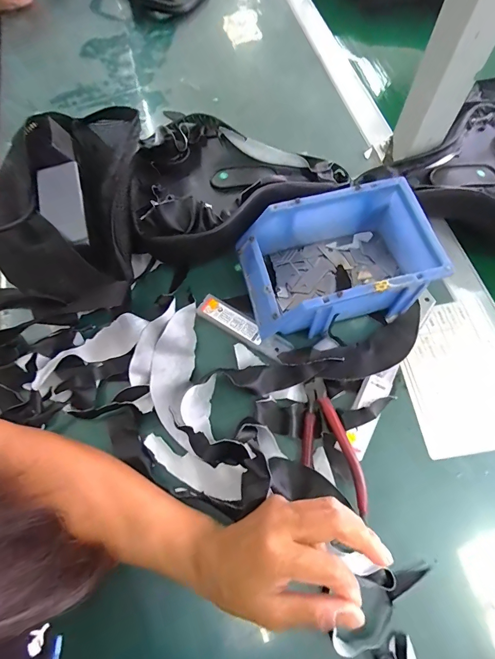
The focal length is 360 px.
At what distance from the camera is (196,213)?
0.364 m

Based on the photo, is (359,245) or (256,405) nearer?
(256,405)

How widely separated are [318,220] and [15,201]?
352 mm

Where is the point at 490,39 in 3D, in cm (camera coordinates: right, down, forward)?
(21.2, -25.3, 31.1)

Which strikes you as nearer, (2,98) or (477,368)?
(477,368)

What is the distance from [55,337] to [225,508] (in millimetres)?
247

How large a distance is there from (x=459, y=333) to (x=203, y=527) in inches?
12.44

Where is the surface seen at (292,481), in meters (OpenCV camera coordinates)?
(0.040, 0.136, 0.317)

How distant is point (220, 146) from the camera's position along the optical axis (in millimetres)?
430

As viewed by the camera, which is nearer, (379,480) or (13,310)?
(379,480)

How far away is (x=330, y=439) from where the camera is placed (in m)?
0.336

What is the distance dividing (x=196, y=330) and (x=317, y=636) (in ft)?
0.969

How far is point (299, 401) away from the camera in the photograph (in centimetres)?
35.1

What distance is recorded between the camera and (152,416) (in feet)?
1.148

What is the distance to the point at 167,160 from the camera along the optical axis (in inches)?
16.47

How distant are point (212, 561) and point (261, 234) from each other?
29.5 cm

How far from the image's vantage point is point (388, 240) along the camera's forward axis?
1.304ft

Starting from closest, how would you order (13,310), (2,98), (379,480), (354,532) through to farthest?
(354,532) → (379,480) → (13,310) → (2,98)

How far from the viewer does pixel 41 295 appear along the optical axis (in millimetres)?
370

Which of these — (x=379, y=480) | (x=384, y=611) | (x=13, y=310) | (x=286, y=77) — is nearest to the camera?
(x=384, y=611)

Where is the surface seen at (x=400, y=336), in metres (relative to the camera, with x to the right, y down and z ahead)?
(0.157, 0.007, 0.367)

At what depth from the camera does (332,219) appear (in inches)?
15.16

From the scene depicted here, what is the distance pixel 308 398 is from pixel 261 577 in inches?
6.09
